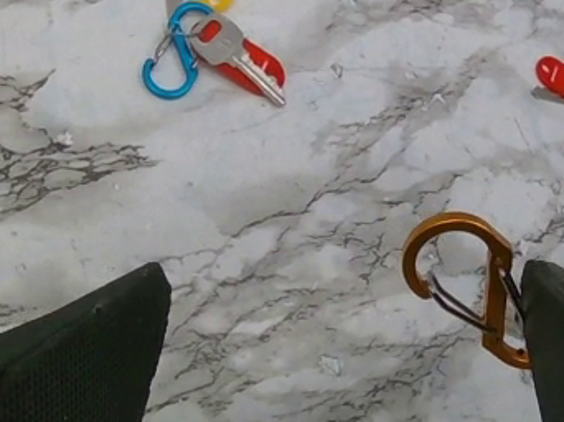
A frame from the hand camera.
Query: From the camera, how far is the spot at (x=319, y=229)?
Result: 0.299 m
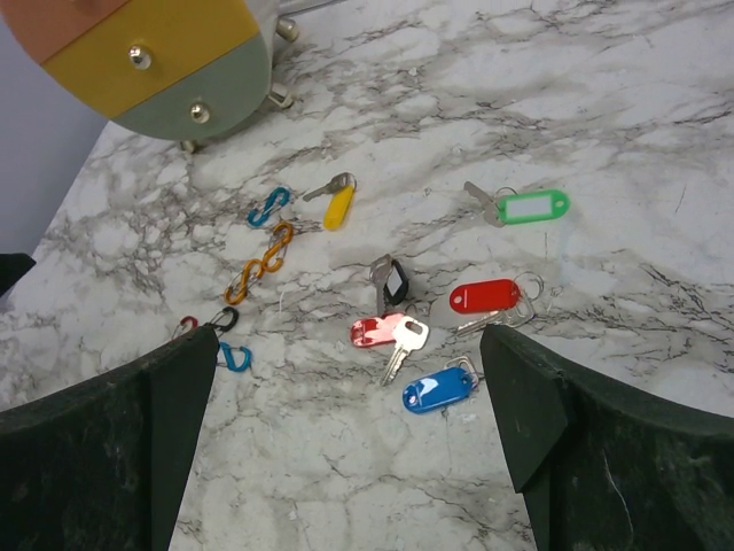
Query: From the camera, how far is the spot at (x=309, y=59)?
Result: 0.548 m
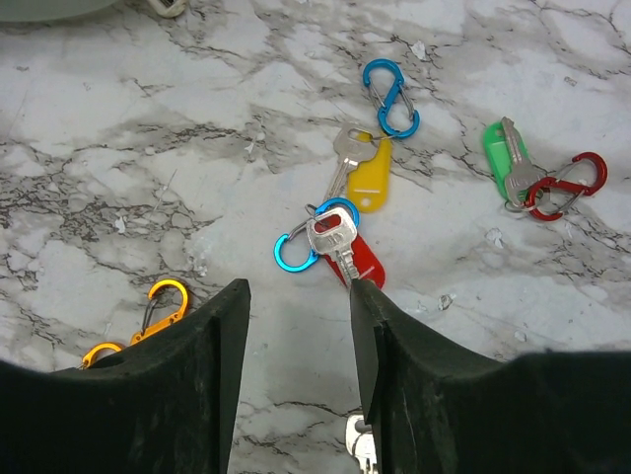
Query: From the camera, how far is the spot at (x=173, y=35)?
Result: 0.244 m
